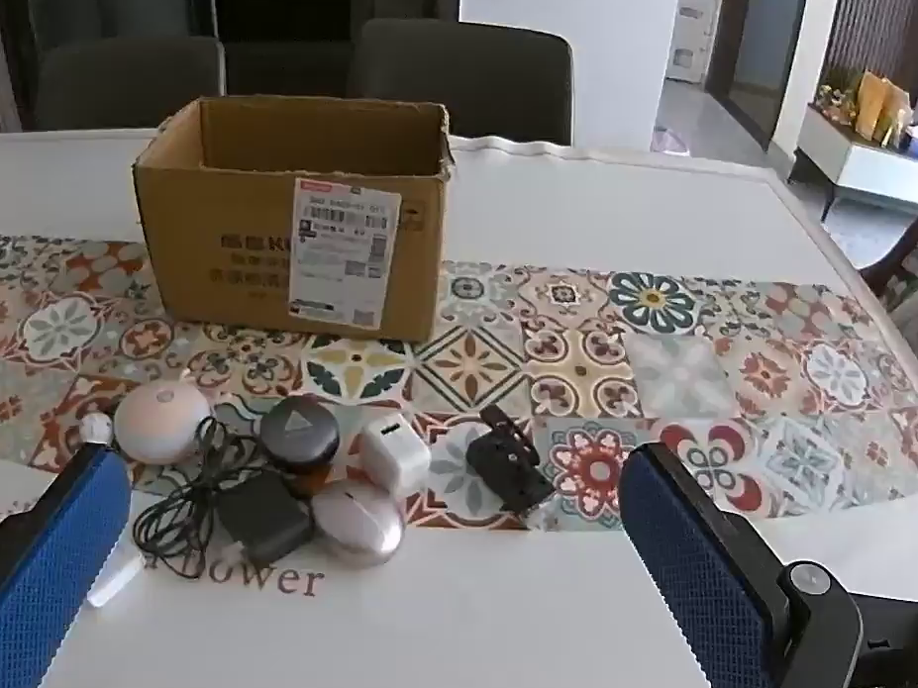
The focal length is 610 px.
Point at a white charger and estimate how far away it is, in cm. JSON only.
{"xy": [394, 453], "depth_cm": 35.8}
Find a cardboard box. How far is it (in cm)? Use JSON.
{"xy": [241, 186], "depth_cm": 42.1}
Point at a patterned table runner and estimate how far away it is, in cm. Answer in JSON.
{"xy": [773, 387], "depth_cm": 44.7}
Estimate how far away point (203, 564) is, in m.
0.34
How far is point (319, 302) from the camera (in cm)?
48.0
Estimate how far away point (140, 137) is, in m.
0.84
